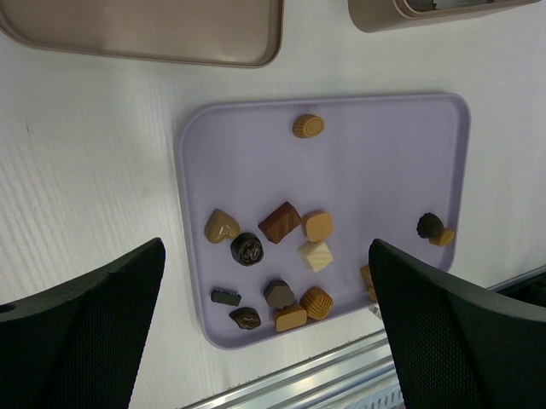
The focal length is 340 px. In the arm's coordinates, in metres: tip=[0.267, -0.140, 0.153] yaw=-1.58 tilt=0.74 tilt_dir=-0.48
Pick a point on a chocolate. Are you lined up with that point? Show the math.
Chocolate: at (247, 250)
Going straight down, the gripper lands at: (203, 192)
Gap right in the picture ≈ 0.033 m
Gap up in the picture ≈ -0.051 m
Picture right, in the arm's axes = (cos(yaw), sin(yaw)) = (cos(-1.58), sin(-1.58)) = (-0.009, -1.000)
Picture up, in the arm's axes = (-sin(yaw), cos(yaw)) = (1.000, -0.009)
Move = gap right × picture right + gap up × picture up = 0.033 × (-0.009, -1.000) + (-0.051) × (1.000, -0.009) = (-0.051, -0.033) m
Goal = tip + move = (0.267, -0.140) + (-0.051, -0.033) = (0.216, -0.173) m
Length of the move = √((-0.051)² + (-0.033)²) = 0.061 m
Lined up (within 0.02 m)? 0.061 ≥ 0.02, so no
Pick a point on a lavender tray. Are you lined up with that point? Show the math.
Lavender tray: at (384, 165)
Going straight down, the gripper lands at: (203, 192)
Gap right in the picture ≈ 0.182 m
Gap up in the picture ≈ 0.015 m
Picture right, in the arm's axes = (cos(yaw), sin(yaw)) = (cos(-1.58), sin(-1.58)) = (-0.009, -1.000)
Picture up, in the arm's axes = (-sin(yaw), cos(yaw)) = (1.000, -0.009)
Move = gap right × picture right + gap up × picture up = 0.182 × (-0.009, -1.000) + 0.015 × (1.000, -0.009) = (0.013, -0.182) m
Goal = tip + move = (0.267, -0.140) + (0.013, -0.182) = (0.280, -0.322) m
Length of the move = √(0.013² + (-0.182)²) = 0.182 m
Lined up (within 0.02 m)? 0.182 ≥ 0.02, so no
